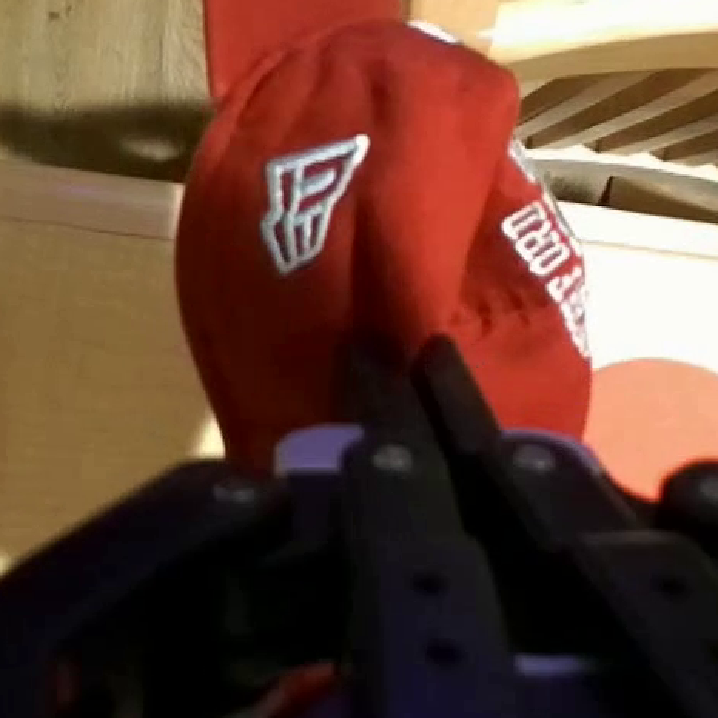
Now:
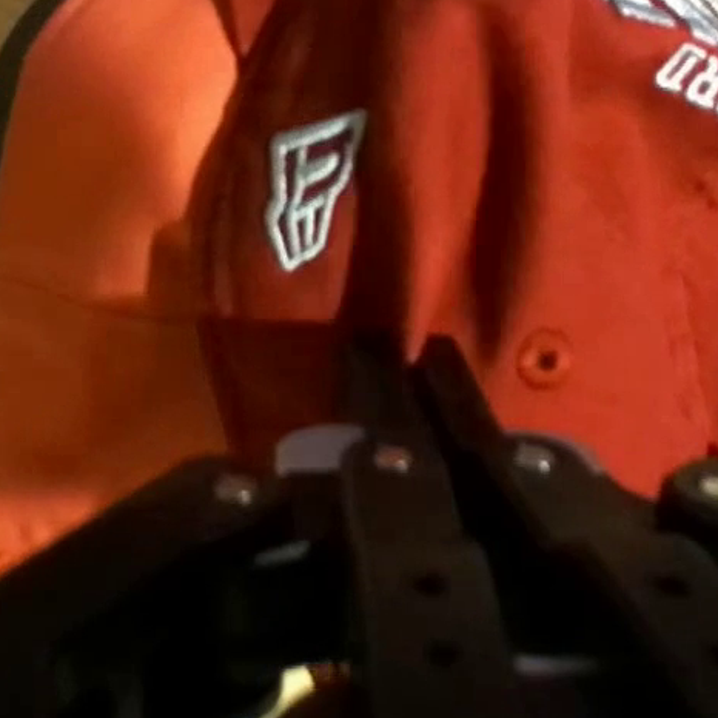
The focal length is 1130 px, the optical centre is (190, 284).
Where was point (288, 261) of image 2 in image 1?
moved
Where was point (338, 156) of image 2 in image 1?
moved
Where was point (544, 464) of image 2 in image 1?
on the gripper
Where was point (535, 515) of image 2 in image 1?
on the gripper
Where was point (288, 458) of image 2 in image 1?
on the gripper
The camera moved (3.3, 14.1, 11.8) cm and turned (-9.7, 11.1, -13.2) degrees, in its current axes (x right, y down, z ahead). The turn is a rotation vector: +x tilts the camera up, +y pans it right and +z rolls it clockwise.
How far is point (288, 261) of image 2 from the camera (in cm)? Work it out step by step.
Same point in image 1: it moved, so can't triangulate
Estimated depth: about 16.9 cm
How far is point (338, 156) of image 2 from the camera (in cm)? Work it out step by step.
Same point in image 1: it moved, so can't triangulate
Estimated depth: about 16.8 cm
